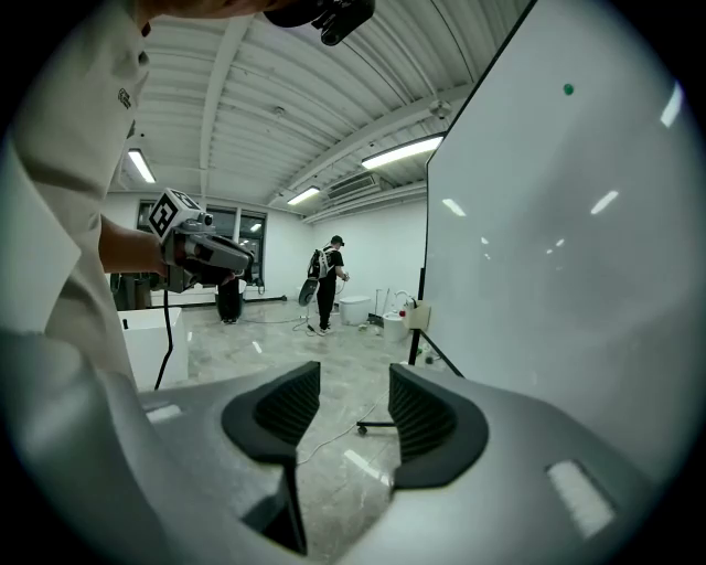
Prompt: Estimate the camera's range to the spot at [383, 137].
(1) 1.02 m
(2) 1.81 m
Response: (2)

Prompt: So how far away from us is the spot at [303, 176] in this picture?
(1) 9.41 m
(2) 4.98 m
(3) 1.39 m
(4) 2.63 m
Response: (4)

Prompt: What's the camera's distance to the spot at [453, 291]?
(1) 1.04 m
(2) 0.13 m
(3) 0.52 m
(4) 0.26 m
Response: (3)

Prompt: Would you say the spot at [306, 247] is behind the spot at [394, 322], depth-wise, from the camera's view?
(1) Yes
(2) No
Response: (1)

Prompt: What distance separates the spot at [260, 141] from the camera?
(1) 2.67 m
(2) 1.85 m
(3) 3.86 m
Response: (2)

